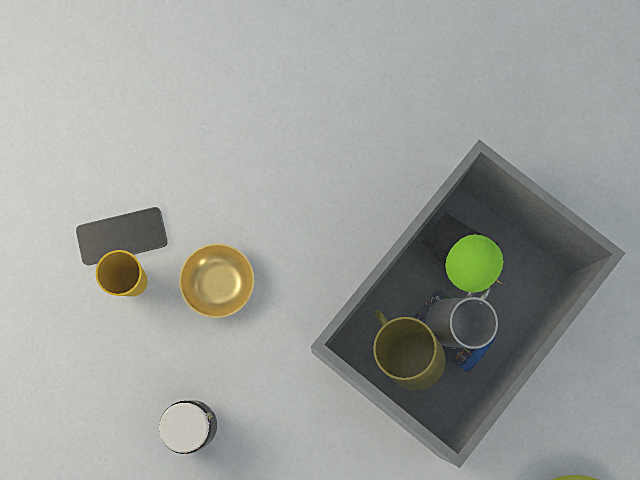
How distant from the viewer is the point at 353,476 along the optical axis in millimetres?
1483

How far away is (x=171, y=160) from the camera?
156.4 cm

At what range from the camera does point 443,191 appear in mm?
1333

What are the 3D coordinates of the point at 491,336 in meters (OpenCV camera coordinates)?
(0.245, 0.138, 1.341)

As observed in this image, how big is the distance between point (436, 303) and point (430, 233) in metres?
0.12

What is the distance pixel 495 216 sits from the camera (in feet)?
5.08

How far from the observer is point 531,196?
4.438ft

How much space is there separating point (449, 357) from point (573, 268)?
0.818ft

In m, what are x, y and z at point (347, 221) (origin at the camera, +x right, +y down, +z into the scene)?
(0.045, -0.030, 1.549)

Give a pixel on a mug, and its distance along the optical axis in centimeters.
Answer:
(466, 321), 143.5 centimeters

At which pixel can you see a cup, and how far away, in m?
[121,274], 1.529 m

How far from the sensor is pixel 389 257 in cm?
131.7

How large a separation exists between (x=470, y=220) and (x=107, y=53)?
2.206ft

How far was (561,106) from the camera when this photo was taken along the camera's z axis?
1.58 m

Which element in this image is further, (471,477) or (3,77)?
(3,77)

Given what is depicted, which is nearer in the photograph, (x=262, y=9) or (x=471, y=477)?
(x=471, y=477)

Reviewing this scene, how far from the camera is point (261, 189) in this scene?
1.56m

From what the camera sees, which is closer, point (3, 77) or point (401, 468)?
point (401, 468)

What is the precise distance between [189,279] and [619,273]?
0.70 metres
